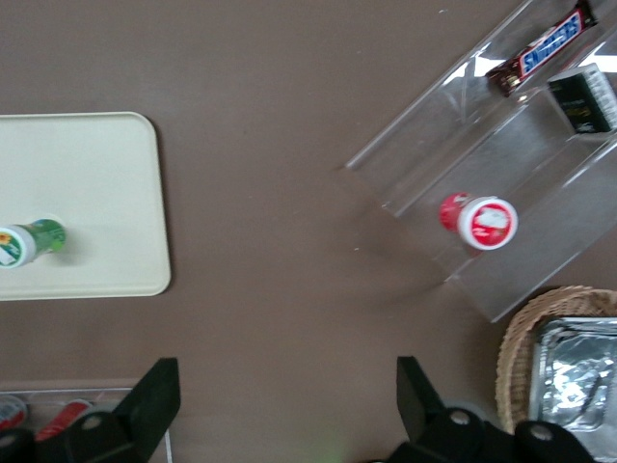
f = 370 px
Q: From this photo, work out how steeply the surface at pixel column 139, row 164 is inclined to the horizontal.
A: About 1°.
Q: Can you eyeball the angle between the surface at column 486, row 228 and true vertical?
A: About 89°.
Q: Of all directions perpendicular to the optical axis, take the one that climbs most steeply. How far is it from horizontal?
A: About 11°.
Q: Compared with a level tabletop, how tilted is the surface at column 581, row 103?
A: About 85°.
